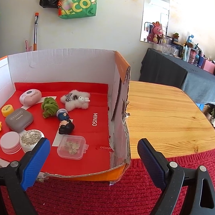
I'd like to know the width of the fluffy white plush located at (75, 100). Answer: 61 millimeters.
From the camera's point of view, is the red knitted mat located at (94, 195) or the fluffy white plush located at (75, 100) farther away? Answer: The fluffy white plush.
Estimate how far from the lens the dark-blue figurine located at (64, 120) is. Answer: 178 millimeters.
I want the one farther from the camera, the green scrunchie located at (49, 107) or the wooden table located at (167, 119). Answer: The wooden table.
